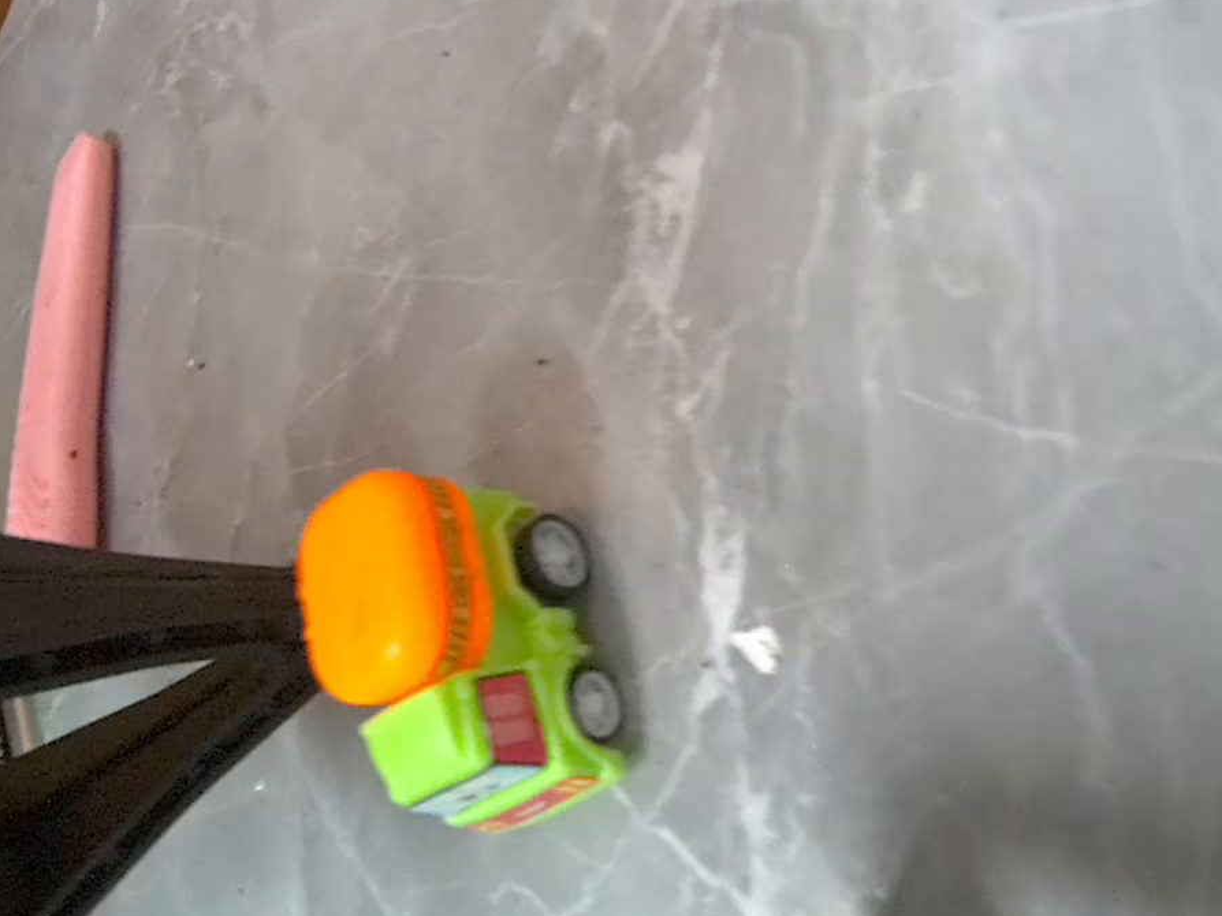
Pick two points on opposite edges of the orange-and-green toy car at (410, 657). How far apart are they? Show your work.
Actual span ≈ 3.6 cm
Endpoints: (319, 679), (576, 619)
Span in pixels = √((576 − 319)² + (679 − 619)²) = 264 px
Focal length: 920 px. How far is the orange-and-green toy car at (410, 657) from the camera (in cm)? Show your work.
Distance from the camera = focal length × actual span ÷ span in pixels = 920 × 3.6 ÷ 264 = 12.5 cm
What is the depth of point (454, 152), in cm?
18.4
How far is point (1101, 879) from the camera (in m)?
0.100
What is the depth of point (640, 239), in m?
0.151
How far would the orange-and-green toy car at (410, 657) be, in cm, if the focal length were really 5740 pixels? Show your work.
Distance from the camera = focal length × actual span ÷ span in pixels = 5740 × 3.6 ÷ 264 = 78.3 cm
